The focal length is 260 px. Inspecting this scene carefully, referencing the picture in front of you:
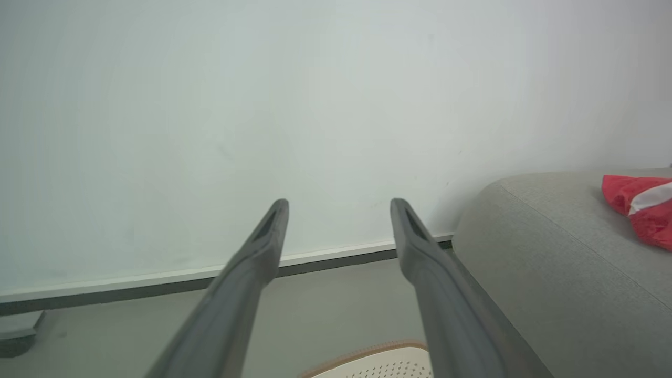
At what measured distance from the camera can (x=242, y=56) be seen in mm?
397

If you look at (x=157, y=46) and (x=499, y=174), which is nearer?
(x=157, y=46)

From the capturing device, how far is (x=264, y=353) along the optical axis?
0.508 metres

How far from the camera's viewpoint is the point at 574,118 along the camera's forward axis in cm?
68.3

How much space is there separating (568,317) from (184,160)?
70.0 cm

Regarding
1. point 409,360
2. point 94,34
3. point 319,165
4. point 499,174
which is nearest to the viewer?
point 94,34

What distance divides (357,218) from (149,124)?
459 mm

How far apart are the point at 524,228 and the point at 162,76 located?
678 mm

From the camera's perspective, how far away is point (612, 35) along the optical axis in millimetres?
577

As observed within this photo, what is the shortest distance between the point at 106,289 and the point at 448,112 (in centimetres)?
82.0

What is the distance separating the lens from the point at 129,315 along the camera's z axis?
0.529 m

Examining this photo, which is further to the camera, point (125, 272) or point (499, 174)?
point (499, 174)

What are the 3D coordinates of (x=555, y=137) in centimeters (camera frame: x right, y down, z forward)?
(61.8, -17.9, 70.2)

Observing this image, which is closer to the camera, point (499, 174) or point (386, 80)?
point (386, 80)

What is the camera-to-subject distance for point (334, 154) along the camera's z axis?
1.746ft

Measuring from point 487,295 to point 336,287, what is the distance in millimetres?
345

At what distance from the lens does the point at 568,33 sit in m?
0.542

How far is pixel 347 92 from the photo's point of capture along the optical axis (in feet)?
1.560

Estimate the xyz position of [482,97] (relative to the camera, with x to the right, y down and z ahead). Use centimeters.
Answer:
(32.7, -23.3, 56.6)

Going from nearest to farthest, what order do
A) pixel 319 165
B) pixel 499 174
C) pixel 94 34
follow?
pixel 94 34 → pixel 319 165 → pixel 499 174

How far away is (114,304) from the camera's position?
54.1cm

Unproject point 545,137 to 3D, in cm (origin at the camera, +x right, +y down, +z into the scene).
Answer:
(58.1, -17.6, 69.3)

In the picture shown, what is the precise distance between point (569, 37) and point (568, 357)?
0.664 meters
